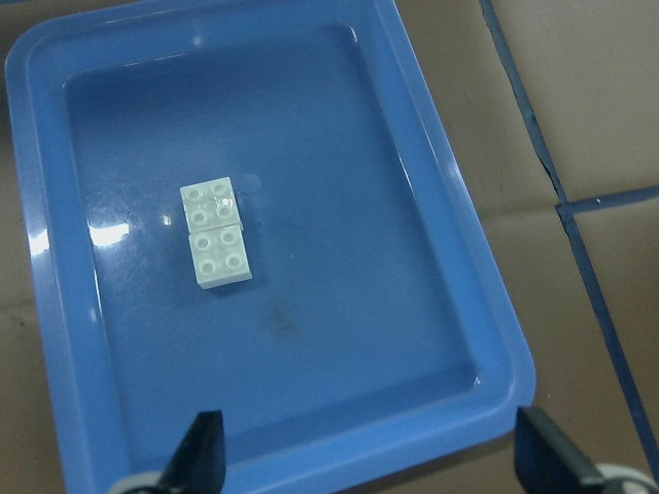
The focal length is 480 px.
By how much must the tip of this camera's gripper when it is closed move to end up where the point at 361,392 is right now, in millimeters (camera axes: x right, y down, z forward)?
(7, 33, 136)

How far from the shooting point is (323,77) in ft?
1.161

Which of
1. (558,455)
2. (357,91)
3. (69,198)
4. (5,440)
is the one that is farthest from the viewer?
(357,91)

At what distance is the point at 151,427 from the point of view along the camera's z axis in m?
0.284

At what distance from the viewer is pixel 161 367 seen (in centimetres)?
29.3

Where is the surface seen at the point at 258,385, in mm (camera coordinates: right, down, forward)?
(-45, 85, 294)

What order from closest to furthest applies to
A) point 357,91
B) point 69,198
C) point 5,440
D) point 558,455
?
1. point 558,455
2. point 5,440
3. point 69,198
4. point 357,91

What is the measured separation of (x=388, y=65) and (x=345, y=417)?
0.784ft

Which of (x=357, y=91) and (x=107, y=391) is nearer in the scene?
(x=107, y=391)

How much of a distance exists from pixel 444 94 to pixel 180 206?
8.20 inches

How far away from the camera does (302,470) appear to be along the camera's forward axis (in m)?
0.259

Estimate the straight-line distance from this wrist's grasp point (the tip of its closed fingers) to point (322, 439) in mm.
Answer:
139

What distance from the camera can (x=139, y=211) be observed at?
0.318 meters

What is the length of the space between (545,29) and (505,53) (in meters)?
0.043

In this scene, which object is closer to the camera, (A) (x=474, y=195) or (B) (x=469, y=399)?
(B) (x=469, y=399)

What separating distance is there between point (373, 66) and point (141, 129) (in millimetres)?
173

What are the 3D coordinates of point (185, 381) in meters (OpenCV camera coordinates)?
(-0.089, 0.082, 0.292)

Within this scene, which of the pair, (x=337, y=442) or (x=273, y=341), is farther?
(x=273, y=341)

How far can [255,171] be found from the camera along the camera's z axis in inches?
13.03

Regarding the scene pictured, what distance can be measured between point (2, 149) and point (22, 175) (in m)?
0.055

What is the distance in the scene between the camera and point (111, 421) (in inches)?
11.04

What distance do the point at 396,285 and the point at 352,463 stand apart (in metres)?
0.112

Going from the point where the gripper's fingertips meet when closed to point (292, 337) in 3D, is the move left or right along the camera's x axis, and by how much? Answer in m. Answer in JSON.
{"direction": "left", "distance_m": 0.036}

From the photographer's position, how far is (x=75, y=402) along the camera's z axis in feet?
0.852

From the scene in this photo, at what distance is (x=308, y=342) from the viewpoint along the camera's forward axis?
30.2 centimetres

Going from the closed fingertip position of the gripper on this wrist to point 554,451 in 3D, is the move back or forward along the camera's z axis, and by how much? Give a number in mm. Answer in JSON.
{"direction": "back", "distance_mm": 41}

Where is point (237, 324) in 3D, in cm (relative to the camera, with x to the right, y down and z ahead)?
(-6.0, 4.9, 30.3)
